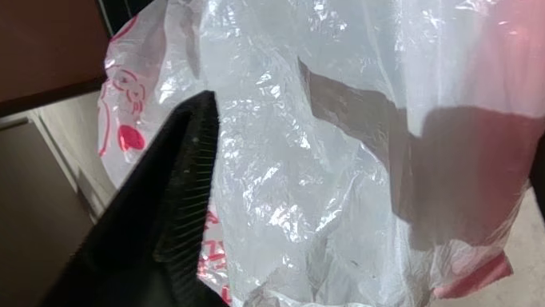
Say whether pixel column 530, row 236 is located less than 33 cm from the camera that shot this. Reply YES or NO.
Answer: NO.
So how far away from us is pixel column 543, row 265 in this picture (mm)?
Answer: About 440 mm.
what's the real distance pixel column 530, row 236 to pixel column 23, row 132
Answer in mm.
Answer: ~1467 mm
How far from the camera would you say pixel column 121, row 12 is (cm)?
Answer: I'd say 31.8 cm.
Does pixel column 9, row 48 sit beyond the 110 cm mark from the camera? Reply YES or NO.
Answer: NO.
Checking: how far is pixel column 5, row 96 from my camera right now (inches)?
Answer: Looks like 31.7 in.
